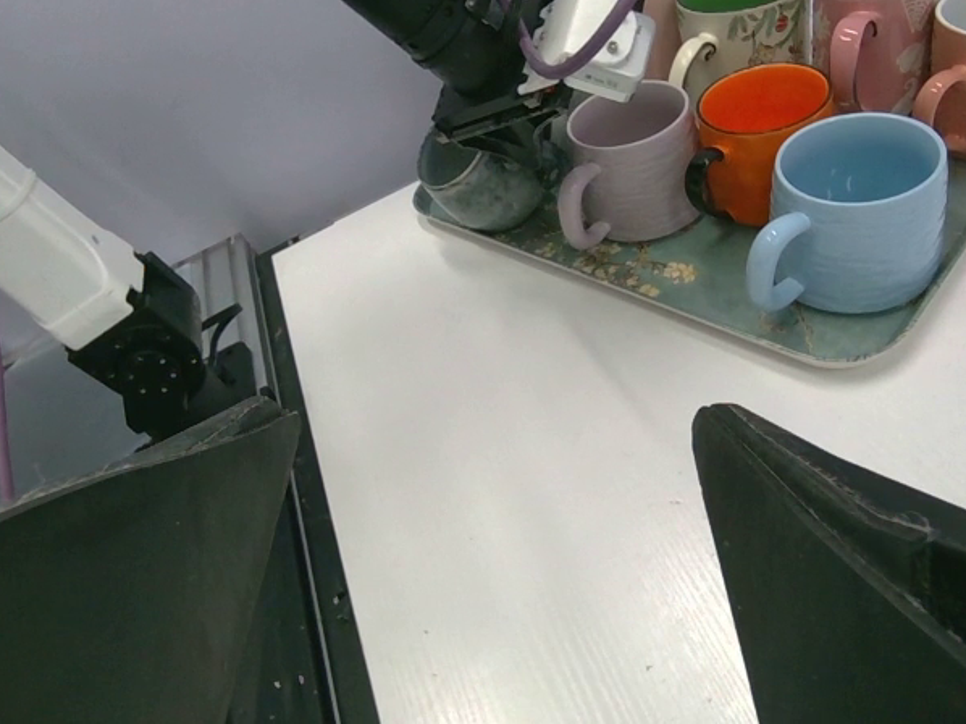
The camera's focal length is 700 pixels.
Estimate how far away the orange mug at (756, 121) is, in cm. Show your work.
Real size ≈ 12.3 cm
Endpoints: (702, 211), (791, 65)
Size in pixels = √((791 − 702)² + (211 − 65)²) = 171 px
Distance = focal length × real size / size in pixels = 700 × 12.3 / 171 = 50.4 cm
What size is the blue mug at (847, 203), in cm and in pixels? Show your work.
Real size ≈ 12.2 cm
Endpoints: (845, 312), (849, 115)
Size in pixels = √((849 − 845)² + (312 − 115)²) = 197 px
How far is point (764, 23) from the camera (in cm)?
51.5
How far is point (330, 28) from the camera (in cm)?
66.1
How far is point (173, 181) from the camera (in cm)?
69.2
